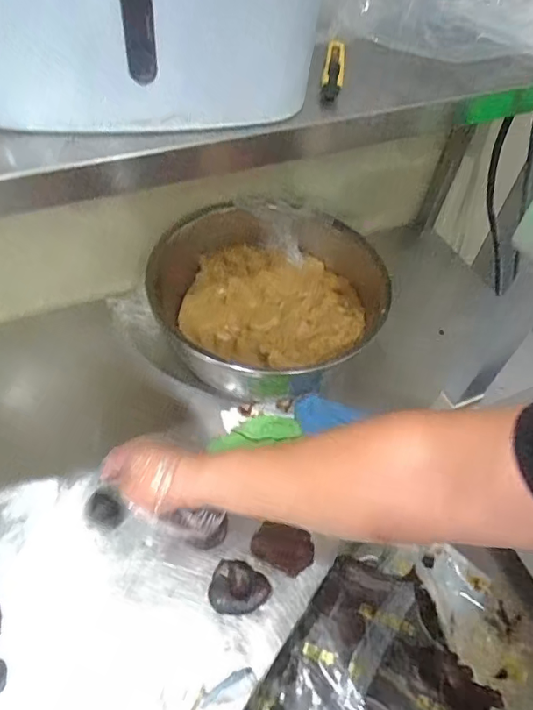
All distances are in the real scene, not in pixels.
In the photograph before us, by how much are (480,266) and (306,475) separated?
104.8 cm

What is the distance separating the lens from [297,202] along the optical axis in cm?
80.6

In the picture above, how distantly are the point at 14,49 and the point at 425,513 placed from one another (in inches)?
15.49

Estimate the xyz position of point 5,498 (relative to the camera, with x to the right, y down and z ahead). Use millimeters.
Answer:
(-327, 180, 630)

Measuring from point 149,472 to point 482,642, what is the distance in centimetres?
42.3

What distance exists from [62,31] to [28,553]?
1.792ft

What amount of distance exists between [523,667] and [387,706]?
193 mm

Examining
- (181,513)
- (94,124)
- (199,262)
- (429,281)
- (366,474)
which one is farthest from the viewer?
(429,281)

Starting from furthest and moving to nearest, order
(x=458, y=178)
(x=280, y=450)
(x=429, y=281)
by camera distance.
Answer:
(x=429, y=281)
(x=458, y=178)
(x=280, y=450)

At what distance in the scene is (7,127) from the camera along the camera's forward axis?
32.2cm

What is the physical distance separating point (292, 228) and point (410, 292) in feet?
1.343

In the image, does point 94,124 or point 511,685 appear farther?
point 511,685

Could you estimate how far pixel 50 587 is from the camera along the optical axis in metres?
0.579

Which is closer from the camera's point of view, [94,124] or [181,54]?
[94,124]

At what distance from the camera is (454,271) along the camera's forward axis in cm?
104.9

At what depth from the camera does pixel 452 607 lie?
22.95 inches

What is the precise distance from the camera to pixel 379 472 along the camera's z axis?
0.369 m

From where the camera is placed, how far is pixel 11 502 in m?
0.624

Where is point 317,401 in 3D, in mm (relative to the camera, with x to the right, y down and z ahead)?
(69, 62, 679)

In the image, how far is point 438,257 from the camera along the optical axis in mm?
1017

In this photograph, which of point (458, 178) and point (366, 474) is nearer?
point (366, 474)

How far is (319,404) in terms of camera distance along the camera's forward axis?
67.8 cm

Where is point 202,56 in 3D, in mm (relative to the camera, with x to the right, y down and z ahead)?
(-75, -353, 593)
